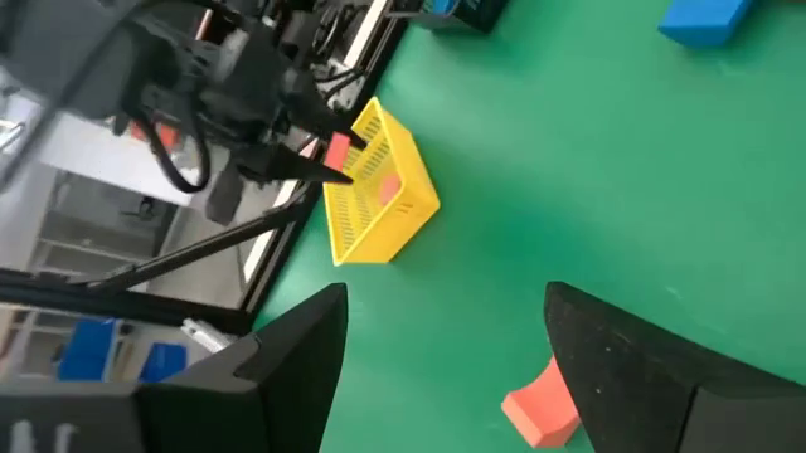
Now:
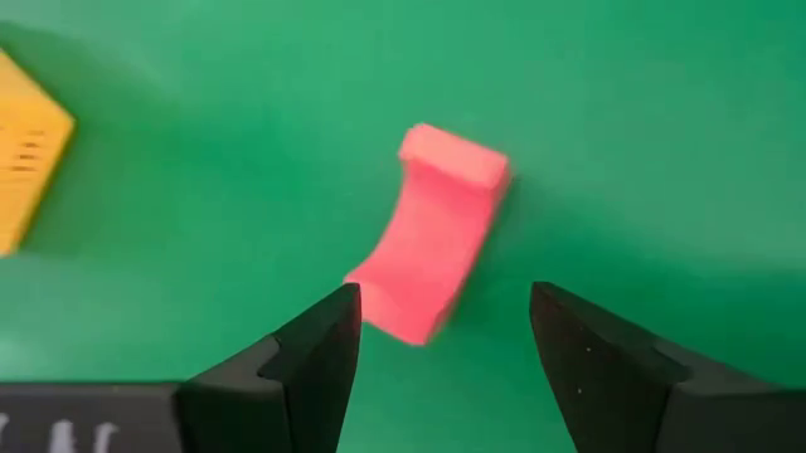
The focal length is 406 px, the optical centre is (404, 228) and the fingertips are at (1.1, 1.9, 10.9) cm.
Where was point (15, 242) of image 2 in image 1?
[390, 257]
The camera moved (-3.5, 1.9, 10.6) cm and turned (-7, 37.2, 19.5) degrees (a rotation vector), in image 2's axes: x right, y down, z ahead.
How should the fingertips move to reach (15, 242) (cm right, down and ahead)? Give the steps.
Same point in image 1: (390, 257)
Lens distortion: too large to triangulate
Depth: about 22.2 cm
Right of the camera: about -21.6 cm
Down from the camera: about 0.8 cm
Offset = (right, down, depth) - fingertips = (-21.6, 0.8, 22.2) - (1.1, 1.9, 10.9) = (-22.7, -1.1, 11.3) cm
Is that point where the fingertips would close? no
